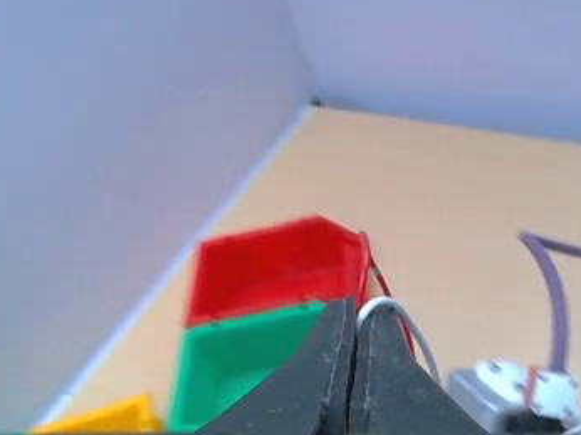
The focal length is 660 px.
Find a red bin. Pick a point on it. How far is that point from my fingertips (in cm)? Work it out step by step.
Where the fingertips would meet: at (361, 314), depth ≈ 14.9 cm
Red bin: at (306, 259), depth ≈ 74.6 cm
Ahead = object depth − fingertip depth = 74.6 − 14.9 = 59.7 cm
Right of the fingertips ≈ -8.6 cm
Down from the fingertips ≈ 0.3 cm
Straight-line distance = √(ahead² + right² + down²) = √(59.7² + (-8.6)² + 0.3²) = 60.3 cm
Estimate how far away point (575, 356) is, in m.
0.630
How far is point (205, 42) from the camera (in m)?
0.789
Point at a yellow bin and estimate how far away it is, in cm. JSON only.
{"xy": [131, 417], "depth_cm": 60.2}
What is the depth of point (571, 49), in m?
0.762
